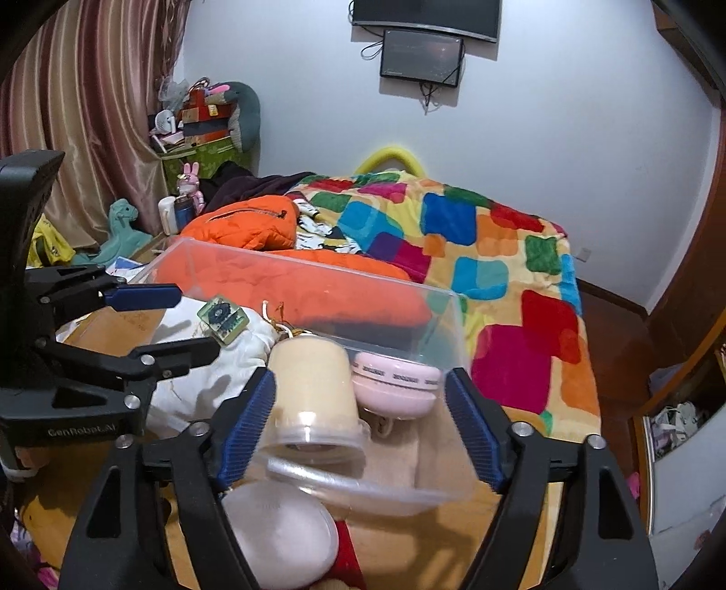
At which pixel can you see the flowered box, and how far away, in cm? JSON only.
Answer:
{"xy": [223, 317], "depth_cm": 17.7}

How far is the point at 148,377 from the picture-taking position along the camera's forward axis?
0.097 m

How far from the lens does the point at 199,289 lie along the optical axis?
0.258 meters

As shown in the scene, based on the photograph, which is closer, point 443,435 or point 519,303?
point 443,435

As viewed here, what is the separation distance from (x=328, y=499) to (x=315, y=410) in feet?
0.228

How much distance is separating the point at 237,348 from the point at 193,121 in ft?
5.544

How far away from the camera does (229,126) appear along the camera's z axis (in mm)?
1368

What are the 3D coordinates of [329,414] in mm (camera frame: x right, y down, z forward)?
(-14, 58, 135)

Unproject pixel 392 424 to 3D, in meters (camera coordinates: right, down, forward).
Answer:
(0.024, 0.085, 0.179)

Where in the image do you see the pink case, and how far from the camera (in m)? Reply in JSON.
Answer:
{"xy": [395, 386], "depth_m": 0.161}

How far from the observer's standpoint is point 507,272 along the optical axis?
540 millimetres

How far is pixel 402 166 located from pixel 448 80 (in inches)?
22.54

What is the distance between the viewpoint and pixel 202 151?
4.000 feet

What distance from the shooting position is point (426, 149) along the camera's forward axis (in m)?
1.339

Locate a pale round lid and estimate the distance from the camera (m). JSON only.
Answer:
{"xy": [282, 527], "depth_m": 0.101}

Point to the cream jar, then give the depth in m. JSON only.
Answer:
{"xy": [313, 395], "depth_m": 0.141}

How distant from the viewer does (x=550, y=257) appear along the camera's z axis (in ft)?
1.697

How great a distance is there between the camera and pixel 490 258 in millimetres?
581

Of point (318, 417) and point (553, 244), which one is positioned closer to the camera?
point (318, 417)

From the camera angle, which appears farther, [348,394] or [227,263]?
[227,263]

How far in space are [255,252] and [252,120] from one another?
164.3 cm
